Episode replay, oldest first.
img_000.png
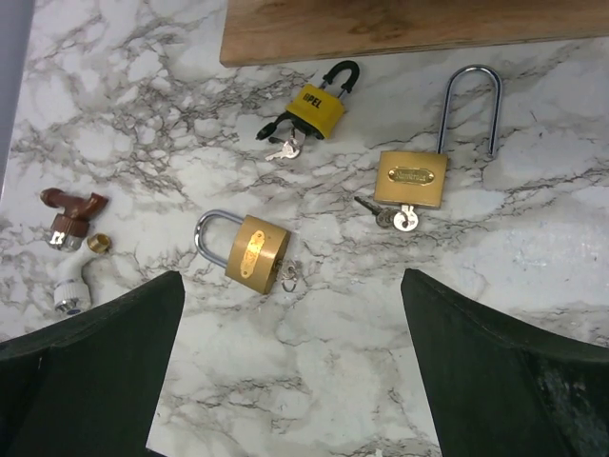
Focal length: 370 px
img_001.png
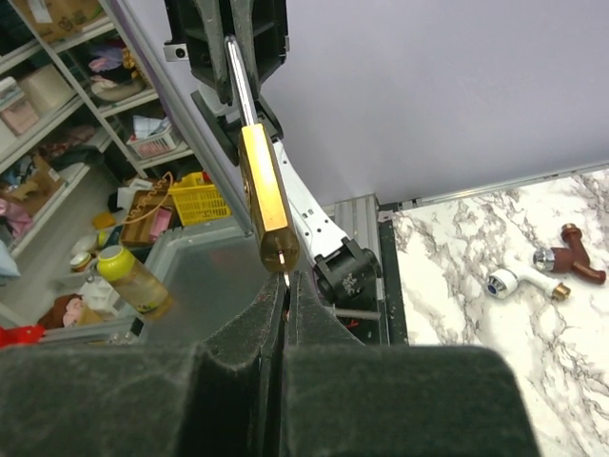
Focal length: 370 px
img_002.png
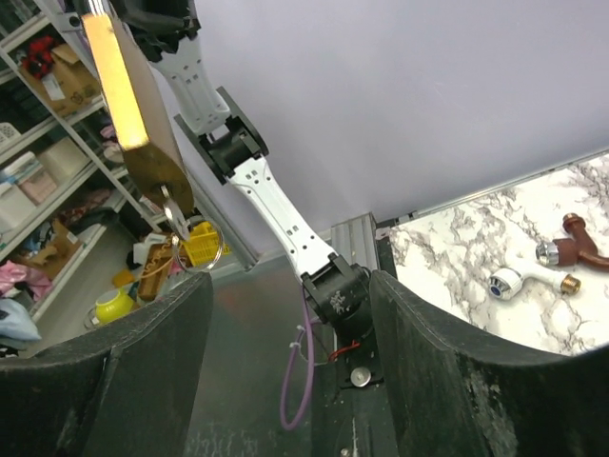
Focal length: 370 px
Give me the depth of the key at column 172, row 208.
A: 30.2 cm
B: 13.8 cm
B
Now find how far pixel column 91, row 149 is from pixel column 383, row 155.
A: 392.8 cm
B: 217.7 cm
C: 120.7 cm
B
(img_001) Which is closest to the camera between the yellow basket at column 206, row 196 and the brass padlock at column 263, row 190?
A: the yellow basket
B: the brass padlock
B
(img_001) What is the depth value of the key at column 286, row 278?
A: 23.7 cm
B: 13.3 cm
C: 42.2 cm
B
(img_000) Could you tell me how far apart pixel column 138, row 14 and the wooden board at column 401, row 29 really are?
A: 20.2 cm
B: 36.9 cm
B
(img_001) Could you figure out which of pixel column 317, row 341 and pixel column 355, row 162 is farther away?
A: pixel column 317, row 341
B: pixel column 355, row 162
B
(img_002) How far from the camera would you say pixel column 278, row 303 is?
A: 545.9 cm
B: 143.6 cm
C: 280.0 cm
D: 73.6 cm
D
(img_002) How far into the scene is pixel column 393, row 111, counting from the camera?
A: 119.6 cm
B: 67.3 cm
B
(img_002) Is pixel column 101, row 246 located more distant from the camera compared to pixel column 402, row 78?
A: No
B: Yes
B
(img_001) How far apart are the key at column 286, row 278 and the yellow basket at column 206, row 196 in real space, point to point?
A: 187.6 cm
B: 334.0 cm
A
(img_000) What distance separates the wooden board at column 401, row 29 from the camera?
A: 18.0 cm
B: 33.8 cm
B
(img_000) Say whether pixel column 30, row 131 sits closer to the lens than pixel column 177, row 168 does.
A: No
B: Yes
A
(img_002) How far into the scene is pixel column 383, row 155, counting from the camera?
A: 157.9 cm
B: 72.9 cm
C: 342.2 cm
B
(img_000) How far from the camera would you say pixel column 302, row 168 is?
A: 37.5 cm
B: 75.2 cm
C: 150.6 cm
A
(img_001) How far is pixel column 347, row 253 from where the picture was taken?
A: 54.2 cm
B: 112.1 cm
A
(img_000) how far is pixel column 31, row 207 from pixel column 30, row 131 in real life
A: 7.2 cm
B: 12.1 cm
B
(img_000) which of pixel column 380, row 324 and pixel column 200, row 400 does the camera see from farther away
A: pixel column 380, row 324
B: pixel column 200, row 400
B
